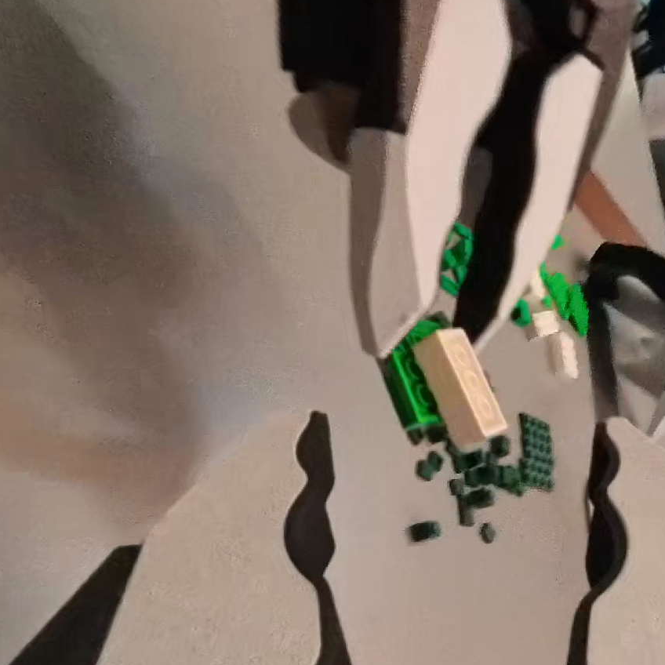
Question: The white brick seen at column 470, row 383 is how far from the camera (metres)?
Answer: About 0.177m.

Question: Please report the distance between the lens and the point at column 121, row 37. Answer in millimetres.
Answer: About 285mm.

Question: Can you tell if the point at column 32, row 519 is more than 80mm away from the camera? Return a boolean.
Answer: True

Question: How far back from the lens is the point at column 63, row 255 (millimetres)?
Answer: About 225mm.

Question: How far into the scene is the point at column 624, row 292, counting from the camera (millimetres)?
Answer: About 532mm.

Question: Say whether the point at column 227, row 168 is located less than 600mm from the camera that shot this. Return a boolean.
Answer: True

